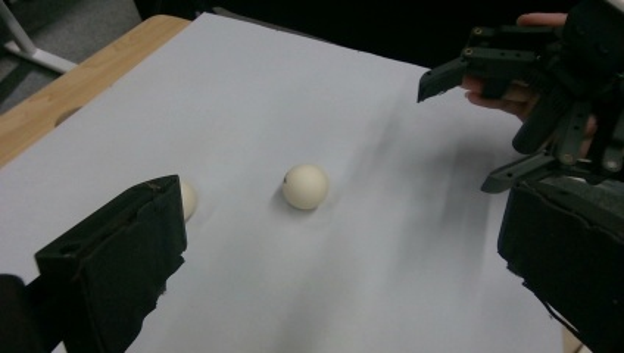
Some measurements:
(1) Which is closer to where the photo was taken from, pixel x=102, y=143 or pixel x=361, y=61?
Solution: pixel x=102, y=143
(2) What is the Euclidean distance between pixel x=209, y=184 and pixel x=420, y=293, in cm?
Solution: 20.7 cm
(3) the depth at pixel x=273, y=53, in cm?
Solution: 43.6 cm
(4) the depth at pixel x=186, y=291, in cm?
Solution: 24.2 cm
